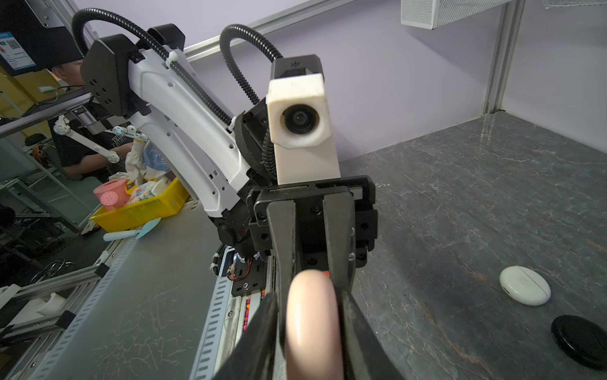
Given pixel (66, 317) and pixel (203, 121), return the one farther from the camera. Tell me briefly. Between pixel (66, 317) and pixel (203, 121), the greater distance from the camera belongs to pixel (66, 317).
At what distance from the camera does pixel (544, 325) appear? Tell me briefly. Seen from the camera, pixel (544, 325) lies at a depth of 26.9 centimeters.
Relative to the camera, is pixel (314, 359) nearer than pixel (204, 243)? Yes or no? yes
Say which is nearer to the lens: pixel (380, 97) or pixel (205, 171). Tell me briefly. Of pixel (380, 97) and pixel (205, 171), the one in front from the camera's view is pixel (205, 171).
